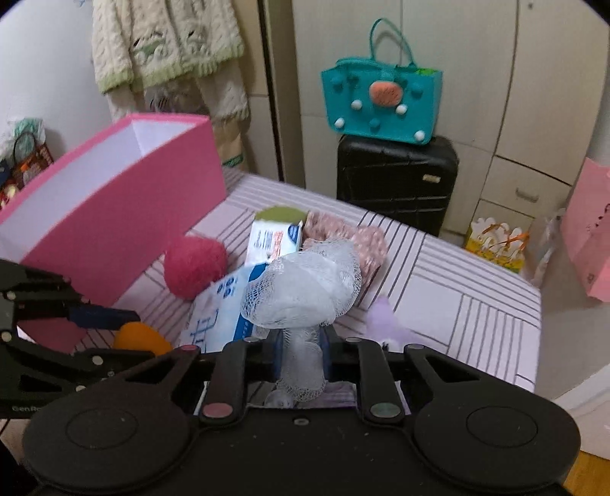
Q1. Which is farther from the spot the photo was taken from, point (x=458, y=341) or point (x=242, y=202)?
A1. point (x=242, y=202)

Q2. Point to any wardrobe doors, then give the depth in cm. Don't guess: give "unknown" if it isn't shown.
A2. (x=477, y=76), 56.4 centimeters

